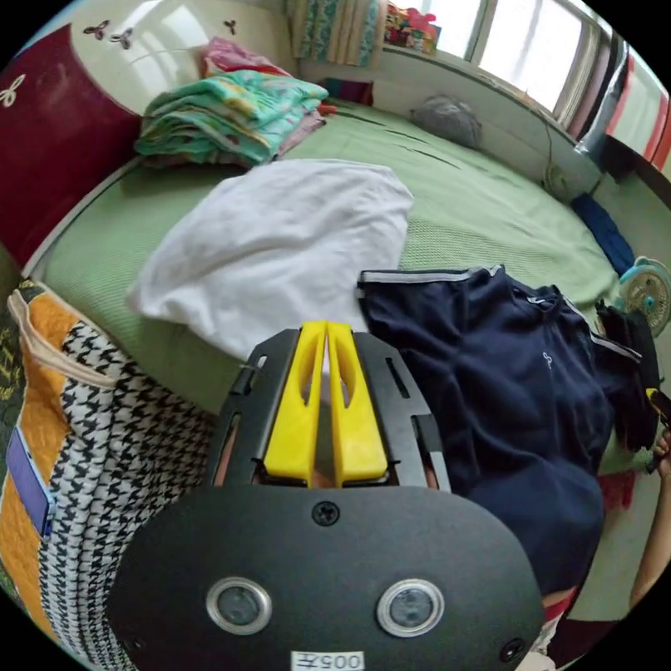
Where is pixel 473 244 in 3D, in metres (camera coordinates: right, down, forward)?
(0.291, -0.190, 0.420)

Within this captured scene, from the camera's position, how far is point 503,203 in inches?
23.72

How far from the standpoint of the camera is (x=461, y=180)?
610mm

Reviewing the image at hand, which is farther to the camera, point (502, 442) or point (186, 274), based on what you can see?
point (502, 442)

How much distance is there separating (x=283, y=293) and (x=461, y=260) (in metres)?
0.335

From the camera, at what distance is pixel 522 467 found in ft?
0.797

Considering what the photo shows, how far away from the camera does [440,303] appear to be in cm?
32.6

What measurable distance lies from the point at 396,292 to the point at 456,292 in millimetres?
114

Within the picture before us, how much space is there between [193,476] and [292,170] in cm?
62.6

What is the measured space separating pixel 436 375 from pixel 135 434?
0.450 meters

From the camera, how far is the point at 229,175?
0.424m

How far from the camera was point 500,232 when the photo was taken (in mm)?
478

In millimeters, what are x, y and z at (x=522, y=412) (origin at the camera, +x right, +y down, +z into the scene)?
(289, 118, 280)

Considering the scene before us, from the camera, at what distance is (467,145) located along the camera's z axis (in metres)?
0.956

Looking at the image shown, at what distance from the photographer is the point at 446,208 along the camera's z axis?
46.8cm

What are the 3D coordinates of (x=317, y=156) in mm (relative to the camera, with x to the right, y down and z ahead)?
(-49, -498, 538)

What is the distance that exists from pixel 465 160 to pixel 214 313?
117.4 centimetres

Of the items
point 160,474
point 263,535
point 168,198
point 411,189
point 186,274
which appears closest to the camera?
point 263,535

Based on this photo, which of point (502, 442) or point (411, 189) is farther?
point (411, 189)

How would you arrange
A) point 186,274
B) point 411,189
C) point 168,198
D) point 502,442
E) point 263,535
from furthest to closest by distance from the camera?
point 411,189 > point 168,198 > point 502,442 > point 186,274 > point 263,535

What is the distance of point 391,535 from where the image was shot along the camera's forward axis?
0.043 metres

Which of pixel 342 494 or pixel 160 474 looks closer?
pixel 342 494

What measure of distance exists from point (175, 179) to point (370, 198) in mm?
479
